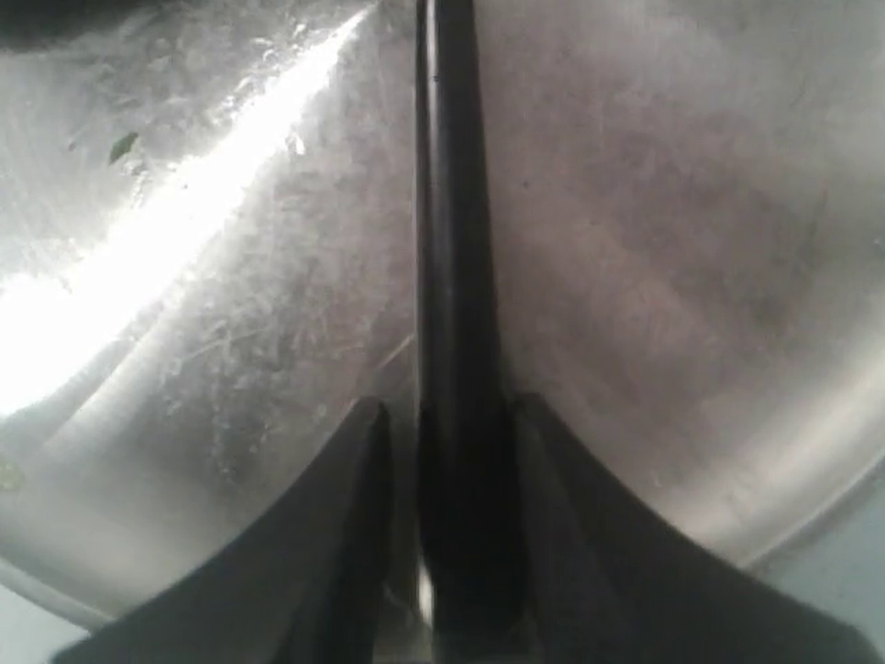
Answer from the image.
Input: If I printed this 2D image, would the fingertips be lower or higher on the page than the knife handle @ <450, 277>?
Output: Lower.
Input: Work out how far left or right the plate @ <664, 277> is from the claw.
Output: 39 millimeters to the right.
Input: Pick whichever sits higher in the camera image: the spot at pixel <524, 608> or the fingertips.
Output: The fingertips.
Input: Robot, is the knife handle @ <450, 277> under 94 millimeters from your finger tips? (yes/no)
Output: Yes.
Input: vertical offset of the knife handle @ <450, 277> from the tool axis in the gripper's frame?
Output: 34 millimeters up.
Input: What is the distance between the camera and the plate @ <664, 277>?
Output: ~124 millimeters.
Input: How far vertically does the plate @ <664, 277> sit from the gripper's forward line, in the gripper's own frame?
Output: 34 millimeters up.
